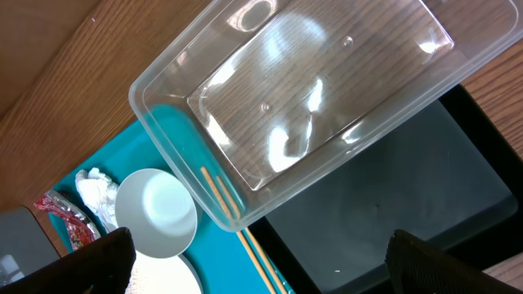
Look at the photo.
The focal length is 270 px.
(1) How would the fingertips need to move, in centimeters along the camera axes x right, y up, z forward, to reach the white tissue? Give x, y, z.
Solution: (-23.6, -2.7, 28.9)
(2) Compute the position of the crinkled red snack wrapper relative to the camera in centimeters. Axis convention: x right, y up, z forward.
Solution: (-30.7, -8.6, 39.2)
